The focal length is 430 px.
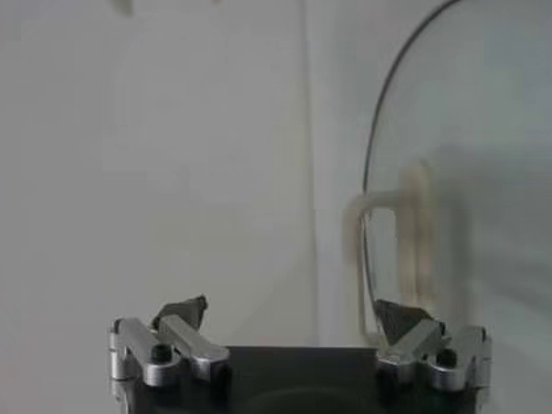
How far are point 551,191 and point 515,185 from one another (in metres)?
0.019

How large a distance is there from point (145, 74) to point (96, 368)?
0.391 meters

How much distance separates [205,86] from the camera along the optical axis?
525mm

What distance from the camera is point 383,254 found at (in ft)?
1.128

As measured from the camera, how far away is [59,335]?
0.565 metres

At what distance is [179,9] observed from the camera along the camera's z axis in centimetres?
50.3

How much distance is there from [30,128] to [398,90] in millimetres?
431

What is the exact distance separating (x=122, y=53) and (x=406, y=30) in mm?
353

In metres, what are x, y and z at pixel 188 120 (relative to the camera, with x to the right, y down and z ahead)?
(-0.108, -0.107, 0.530)

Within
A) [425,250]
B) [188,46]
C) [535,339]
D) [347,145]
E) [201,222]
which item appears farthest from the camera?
[201,222]

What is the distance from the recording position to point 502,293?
20.3 centimetres

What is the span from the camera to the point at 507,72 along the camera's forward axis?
0.617ft

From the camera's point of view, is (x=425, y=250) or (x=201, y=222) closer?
(x=425, y=250)

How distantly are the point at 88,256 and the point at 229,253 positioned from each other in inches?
7.02

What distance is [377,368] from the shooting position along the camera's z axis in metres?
0.152

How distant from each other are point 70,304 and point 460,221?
1.657 ft

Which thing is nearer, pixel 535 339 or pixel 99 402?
pixel 535 339

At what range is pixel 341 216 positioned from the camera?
46.0cm

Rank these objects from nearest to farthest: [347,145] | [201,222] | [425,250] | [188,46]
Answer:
[425,250], [347,145], [188,46], [201,222]

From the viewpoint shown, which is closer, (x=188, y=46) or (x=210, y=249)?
(x=188, y=46)

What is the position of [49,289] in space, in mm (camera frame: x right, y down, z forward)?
(-290, 106, 551)

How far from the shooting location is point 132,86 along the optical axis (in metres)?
0.513

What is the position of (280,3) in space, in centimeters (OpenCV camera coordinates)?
(0.6, -24.5, 51.5)
